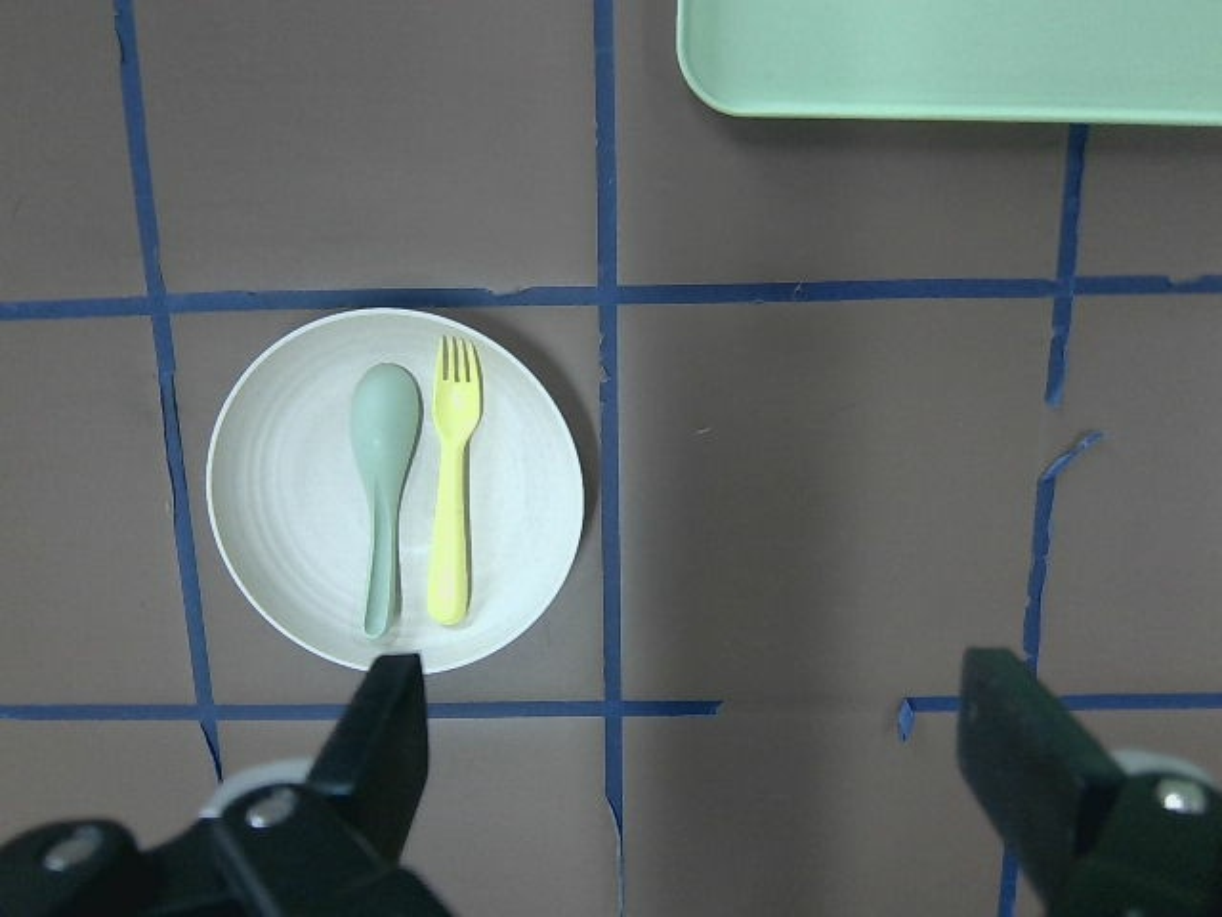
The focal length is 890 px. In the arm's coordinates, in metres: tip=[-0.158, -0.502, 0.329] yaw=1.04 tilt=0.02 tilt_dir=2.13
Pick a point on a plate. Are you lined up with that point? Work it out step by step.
Plate: at (289, 480)
Where the gripper would land: (655, 412)
Gap right in the picture ~ -0.203 m
Gap up in the picture ~ -0.034 m
Picture right, in the arm's axes = (cos(yaw), sin(yaw)) = (cos(1.04), sin(1.04)) = (0.506, 0.862)
Picture up, in the arm's axes = (-sin(yaw), cos(yaw)) = (-0.862, 0.506)
Move = gap right * picture right + gap up * picture up = -0.203 * (0.506, 0.862) + (-0.034) * (-0.862, 0.506) = (-0.073, -0.192) m
New position = tip + move = (-0.158, -0.502) + (-0.073, -0.192) = (-0.231, -0.694) m
Length of the move = sqrt((-0.073)**2 + (-0.192)**2) = 0.205 m
Lined up (within 0.02 m)? 0.205 >= 0.02, so no
